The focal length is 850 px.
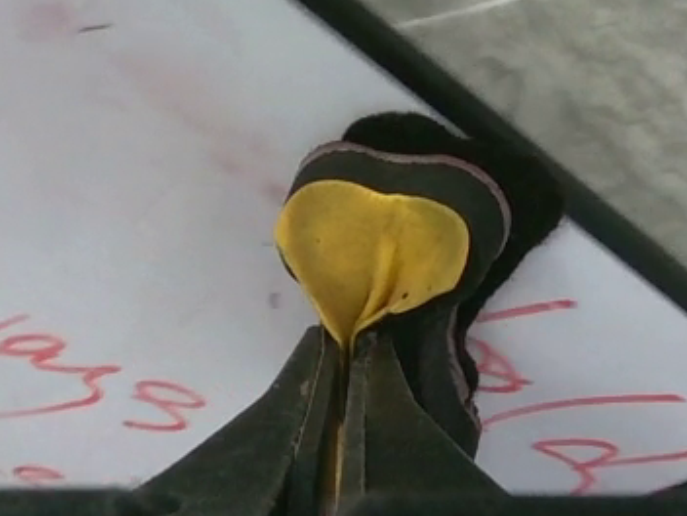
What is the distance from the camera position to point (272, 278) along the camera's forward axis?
17.8cm

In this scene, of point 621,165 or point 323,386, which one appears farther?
point 621,165

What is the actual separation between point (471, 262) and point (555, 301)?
38 millimetres

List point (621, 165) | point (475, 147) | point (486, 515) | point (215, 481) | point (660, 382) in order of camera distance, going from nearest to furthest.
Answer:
point (486, 515) → point (215, 481) → point (475, 147) → point (660, 382) → point (621, 165)

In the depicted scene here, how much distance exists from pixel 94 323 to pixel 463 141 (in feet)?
0.34

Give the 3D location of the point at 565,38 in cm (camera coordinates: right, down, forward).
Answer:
(7.6, -7.6, 28.7)

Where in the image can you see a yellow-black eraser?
(379,247)

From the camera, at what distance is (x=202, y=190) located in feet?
0.56

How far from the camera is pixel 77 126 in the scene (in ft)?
0.55

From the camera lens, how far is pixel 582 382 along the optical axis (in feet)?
0.59

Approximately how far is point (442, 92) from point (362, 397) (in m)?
0.06

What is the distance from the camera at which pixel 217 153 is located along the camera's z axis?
0.16 m

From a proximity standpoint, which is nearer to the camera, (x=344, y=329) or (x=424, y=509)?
(x=424, y=509)

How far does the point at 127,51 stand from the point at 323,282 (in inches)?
2.34

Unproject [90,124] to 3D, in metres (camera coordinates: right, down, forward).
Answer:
(-0.049, -0.026, 0.167)

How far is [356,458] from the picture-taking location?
88mm

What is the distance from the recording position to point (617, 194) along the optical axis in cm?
28.6

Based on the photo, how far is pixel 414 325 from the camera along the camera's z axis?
13.3cm
